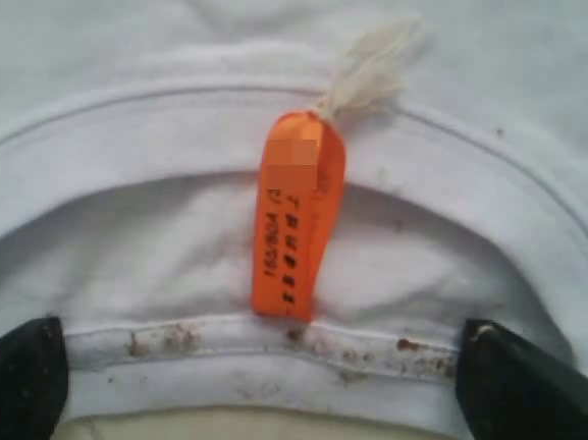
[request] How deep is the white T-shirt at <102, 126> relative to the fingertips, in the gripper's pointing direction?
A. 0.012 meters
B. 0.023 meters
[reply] A.
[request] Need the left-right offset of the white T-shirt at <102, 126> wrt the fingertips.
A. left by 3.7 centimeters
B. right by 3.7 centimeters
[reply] A.
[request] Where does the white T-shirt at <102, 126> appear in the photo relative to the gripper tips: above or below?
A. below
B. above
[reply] B.
